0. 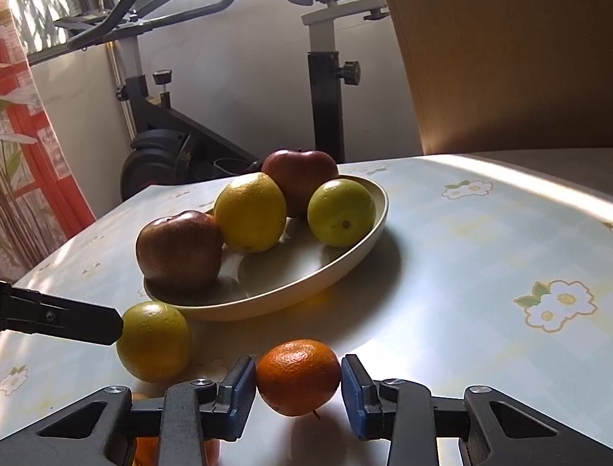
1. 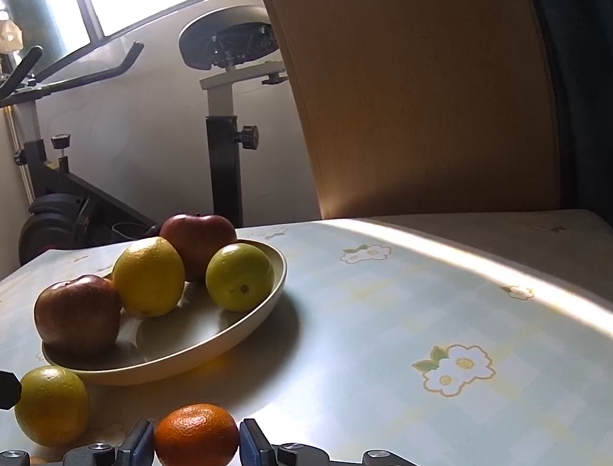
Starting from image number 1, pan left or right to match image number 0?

left

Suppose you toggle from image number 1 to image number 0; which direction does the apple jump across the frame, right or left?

right

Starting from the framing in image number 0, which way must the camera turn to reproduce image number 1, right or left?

right

